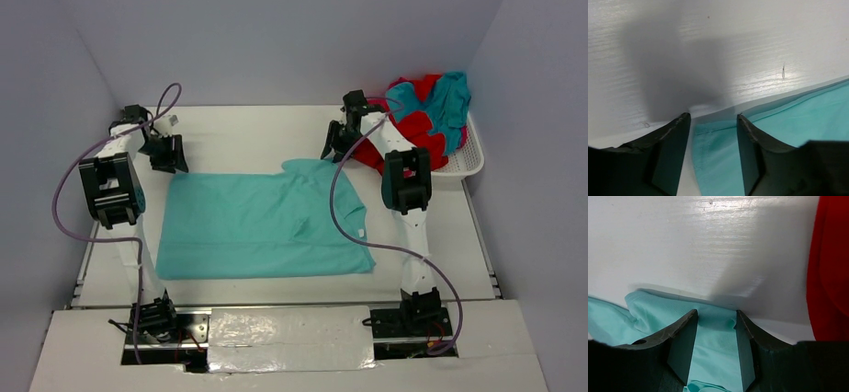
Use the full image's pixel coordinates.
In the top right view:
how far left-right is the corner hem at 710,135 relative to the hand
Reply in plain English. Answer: Around 0.1 inches left.
